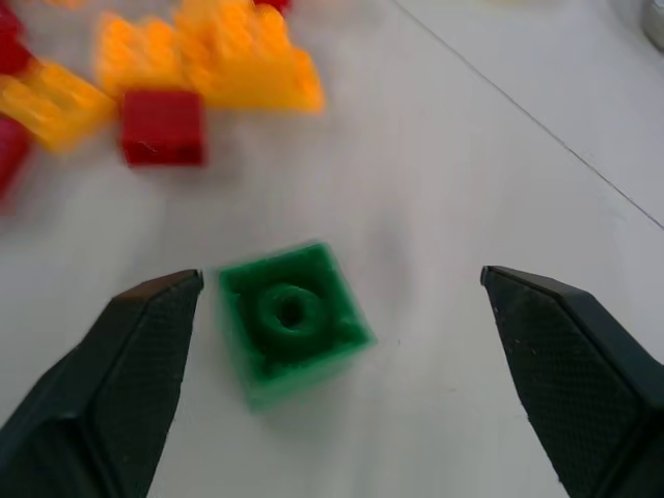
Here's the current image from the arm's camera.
> Say the depth of the spot at column 230, row 159.
Approx. 17.9 centimetres.
> Distance of the green block at column 292, row 320 from the lens?
Approx. 12.6 centimetres.
> Would the spot at column 231, row 73 be farther from the viewpoint than the spot at column 644, row 446? Write 1 for yes and 0 for no.
1
> Need the farther of the spot at column 347, row 219 and the spot at column 441, row 50 from the camera.
The spot at column 441, row 50.
> Can you tell how far the spot at column 233, row 21 is from the camera?
Approx. 18.1 centimetres.
> how far is the spot at column 644, row 446 from the spot at column 441, row 50 in real life
Approx. 25.8 centimetres.
> Depth of the spot at column 211, row 83 from the viewer?
Approx. 17.8 centimetres.
> In three-dimensional space, how far apart are the spot at column 230, row 159 and the green block at column 292, row 320?
Approx. 8.6 centimetres.
